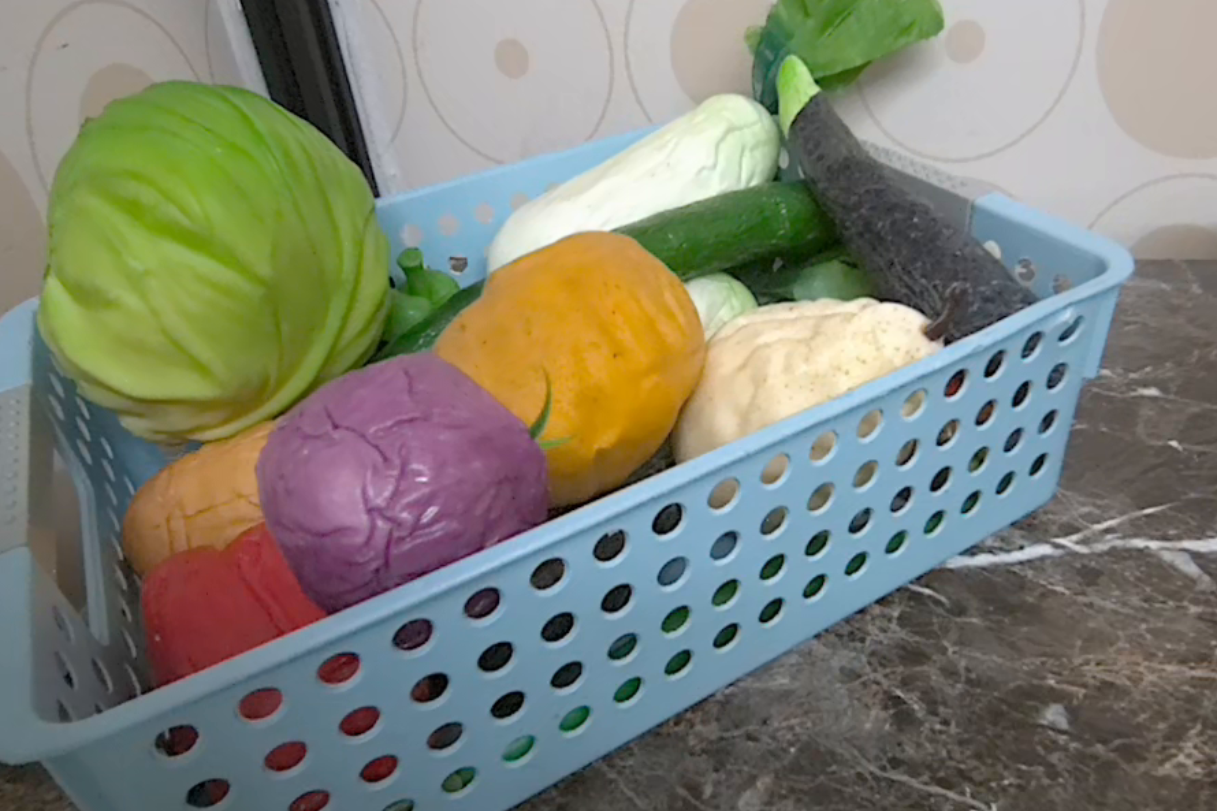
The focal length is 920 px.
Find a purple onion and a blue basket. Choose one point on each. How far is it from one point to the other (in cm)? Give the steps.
Purple onion: at (397, 477), depth ≈ 17.6 cm
Blue basket: at (681, 577), depth ≈ 22.1 cm
Gap across the image ≈ 5.9 cm
Depth gap = 22.1 - 17.6 = 4.5 cm
Total distance = √(gap across the image² + depth gap²) = √(5.9² + 4.5²) = 7.4 cm
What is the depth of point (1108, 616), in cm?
27.3
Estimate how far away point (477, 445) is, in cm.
18.5
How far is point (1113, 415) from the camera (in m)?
0.35
